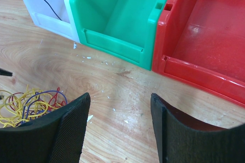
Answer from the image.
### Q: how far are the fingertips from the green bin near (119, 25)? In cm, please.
14.3

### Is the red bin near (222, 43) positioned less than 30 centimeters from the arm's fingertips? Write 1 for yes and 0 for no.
1

